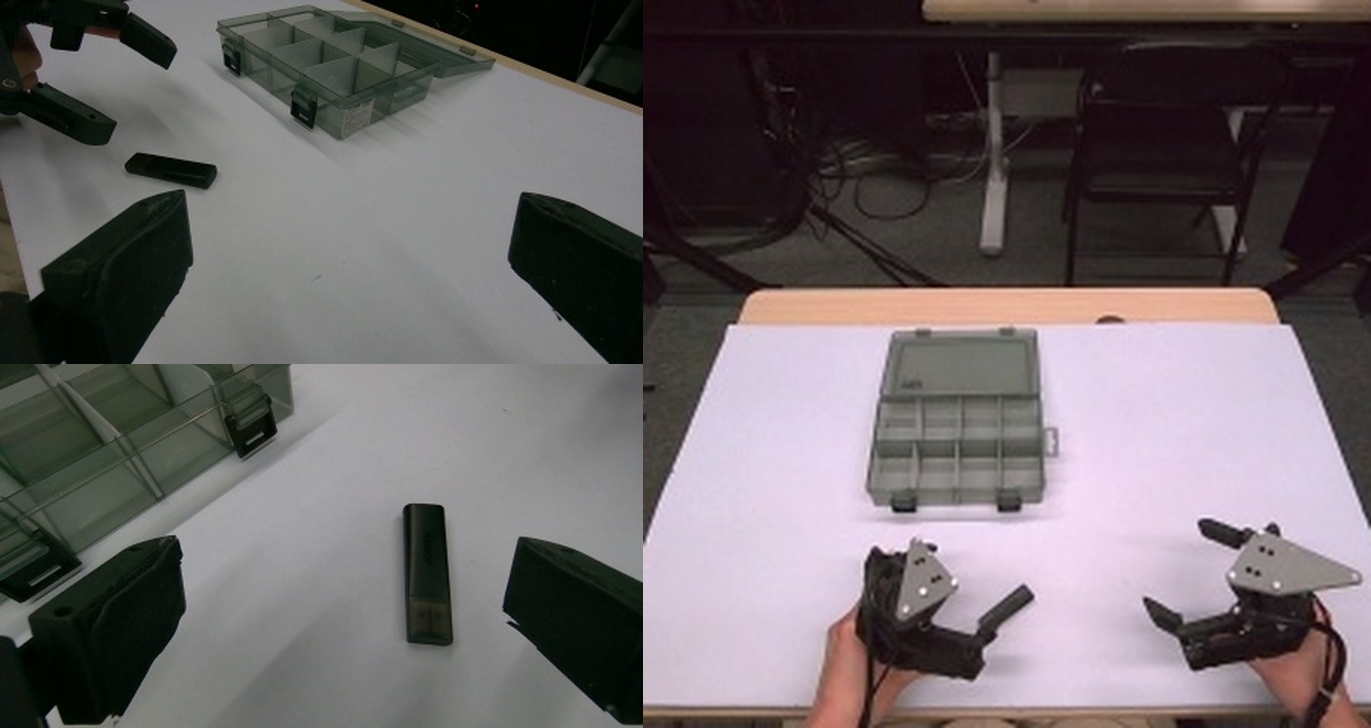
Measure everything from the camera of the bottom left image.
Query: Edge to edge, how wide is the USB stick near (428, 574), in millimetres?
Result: Looks like 17 millimetres.
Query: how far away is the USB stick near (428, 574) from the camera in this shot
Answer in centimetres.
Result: The USB stick near (428, 574) sits about 13 centimetres away.
